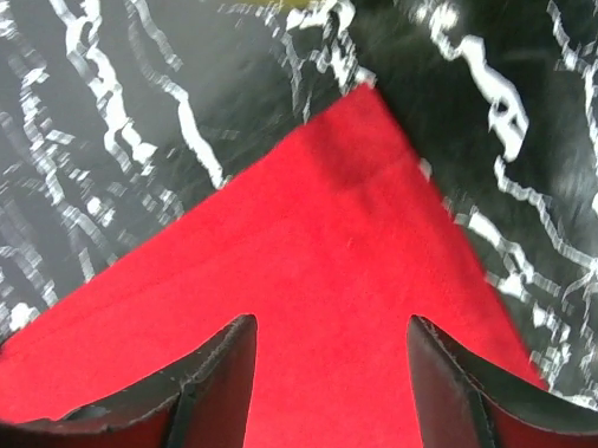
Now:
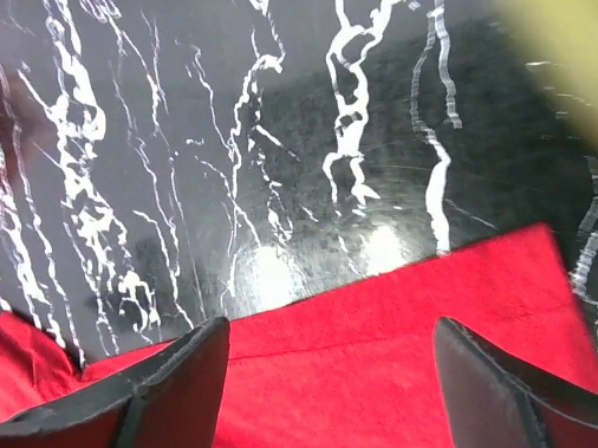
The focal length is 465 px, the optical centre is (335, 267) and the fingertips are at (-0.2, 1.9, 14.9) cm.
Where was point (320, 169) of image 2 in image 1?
[105, 149]
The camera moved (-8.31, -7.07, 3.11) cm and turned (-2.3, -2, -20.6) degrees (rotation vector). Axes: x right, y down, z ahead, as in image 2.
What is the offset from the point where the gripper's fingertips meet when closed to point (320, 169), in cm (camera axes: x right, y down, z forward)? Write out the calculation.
Match in image 1: (105, 149)
Lens distortion: small
Corrected for the turn = (105, 149) rotated by (2.3, 2, 20.6) degrees = (181, 60)
Shift in x = 181 - 320 = -139 px
Pixels from centre = 181 - 335 = -154 px
Depth = (focal length · move right - pixels from centre · move ahead) / shift = (465 · (-8.31) - (-154) · 3.11) / (-139) = (-3864.15 - (-478.94)) / (-139) = -3385.21 / (-139) = 24.4 cm
Right of the camera = (x - centre x) · depth / focal length = (320 - 335) · 24.4 / 465 = -0.8 cm
Down from the camera = (y - centre y) · depth / focal length = (169 - 267) · 24.4 / 465 = -5.1 cm
Offset = (right, down, depth) - fingertips = (-0.8, -5.1, 24.4) - (-0.2, 1.9, 14.9) = (-0.6, -7.0, 9.5) cm
Would the fingertips close on that exact spot? no
